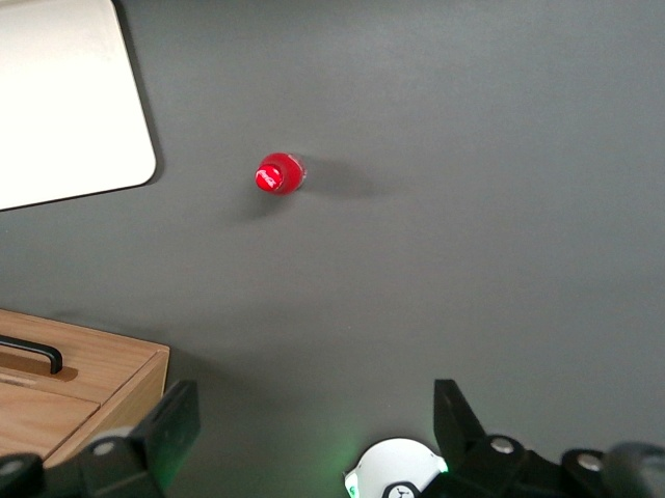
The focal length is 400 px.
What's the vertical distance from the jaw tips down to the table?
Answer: 0.467 meters
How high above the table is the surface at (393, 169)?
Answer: 0.000 meters
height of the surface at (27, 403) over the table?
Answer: 0.189 meters
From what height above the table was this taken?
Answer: 0.606 meters
